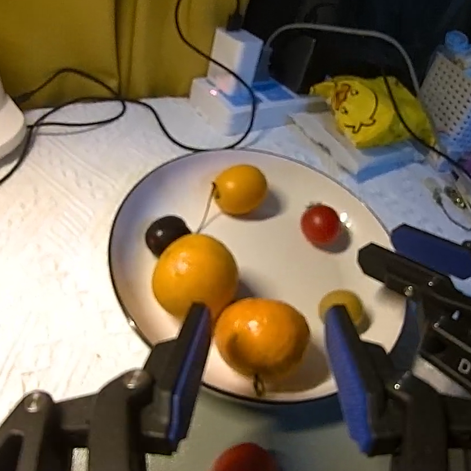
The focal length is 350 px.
Should the camera swing left or right to carry the red tomato at <319, 222> away from the centre of the view?

left

Would nudging the red tomato at <319, 222> rightward in the camera's view give it more room from the dark cherry at <165, 229>?

yes

If the red tomato at <319, 222> is ranked as less distant from the camera than the yellow fruit at <197, 270>, is that ranking correct or wrong?

wrong

If the camera were focused on the yellow fruit at <197, 270>, would switching to the red tomato at <319, 222> mean focusing nearer?

no

